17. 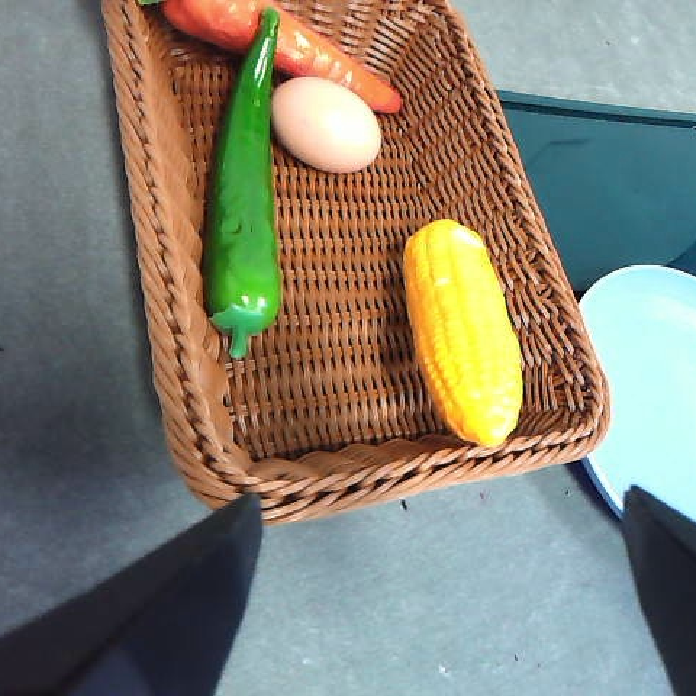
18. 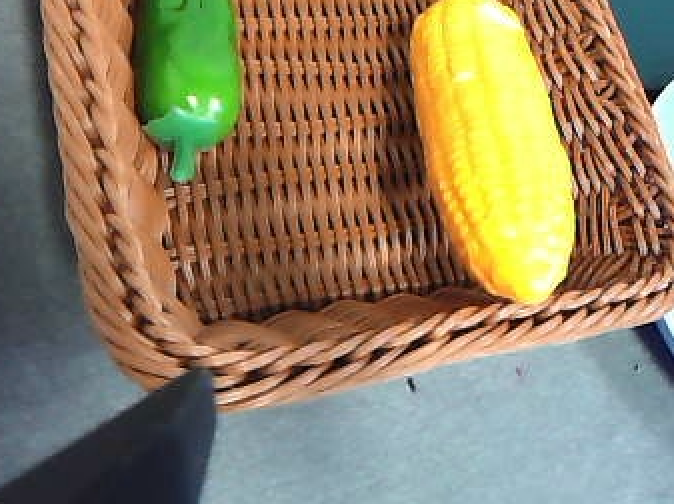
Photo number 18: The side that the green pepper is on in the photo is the left.
